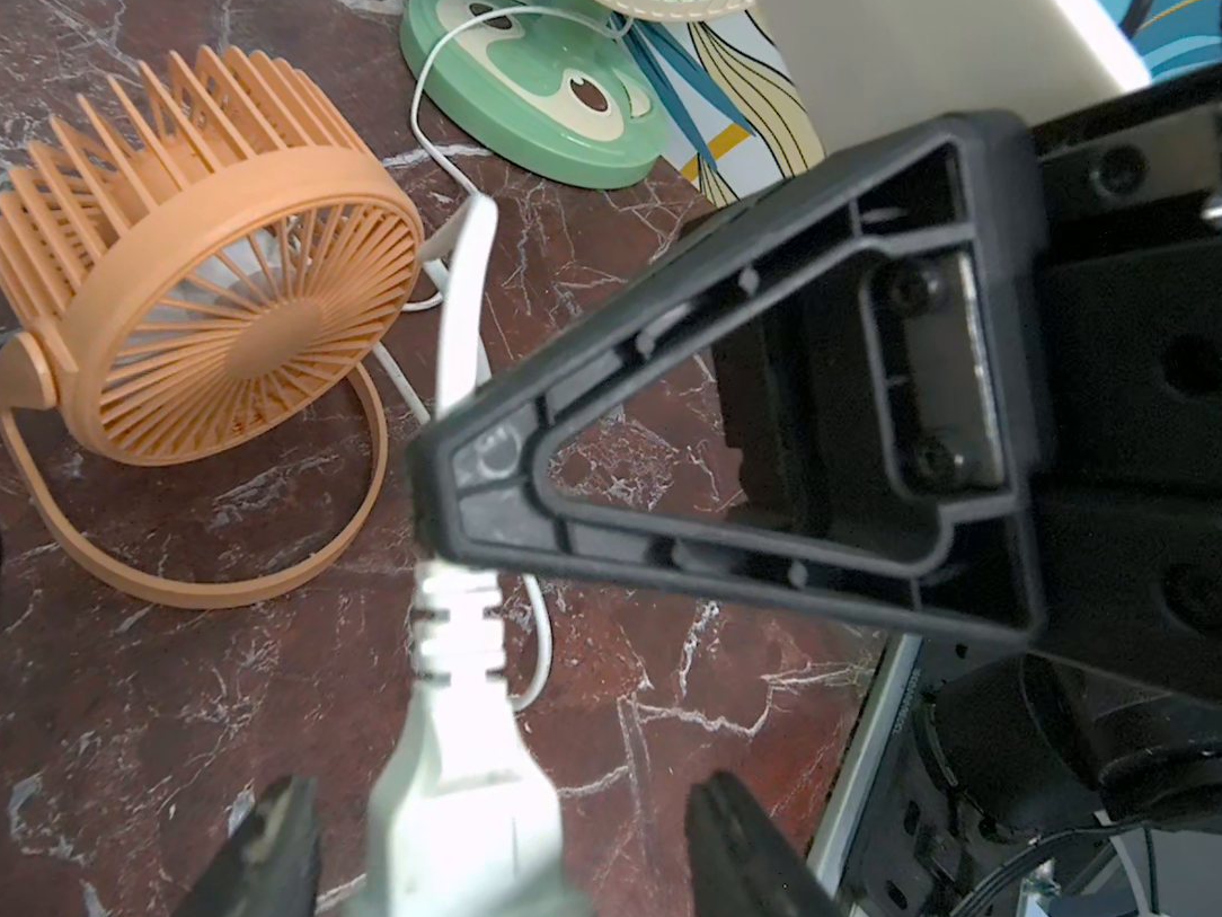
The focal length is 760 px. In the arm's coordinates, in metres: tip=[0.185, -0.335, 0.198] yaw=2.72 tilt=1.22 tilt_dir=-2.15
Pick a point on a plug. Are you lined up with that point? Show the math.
Plug: at (465, 883)
Spot straight below the gripper: (499, 803)
Offset right in the image ~ -0.007 m
Offset up in the image ~ -0.010 m
Image right, in the arm's axes = (cos(yaw), sin(yaw)) = (cos(2.72), sin(2.72)) = (-0.912, 0.409)
Image up, in the arm's axes = (-sin(yaw), cos(yaw)) = (-0.409, -0.912)
Move = offset right * image right + offset up * image up = -0.007 * (-0.912, 0.409) + (-0.010) * (-0.409, -0.912) = (0.010, 0.006) m
New position = tip + move = (0.185, -0.335) + (0.010, 0.006) = (0.195, -0.329) m
Length of the move = sqrt(0.010**2 + 0.006**2) = 0.012 m
Lined up (within 0.02 m)? 0.012 < 0.02, so yes
